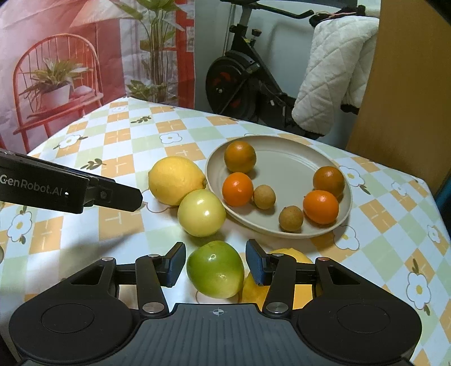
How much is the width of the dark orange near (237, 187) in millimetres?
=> approx. 34 mm
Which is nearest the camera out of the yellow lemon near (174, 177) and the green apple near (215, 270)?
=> the green apple
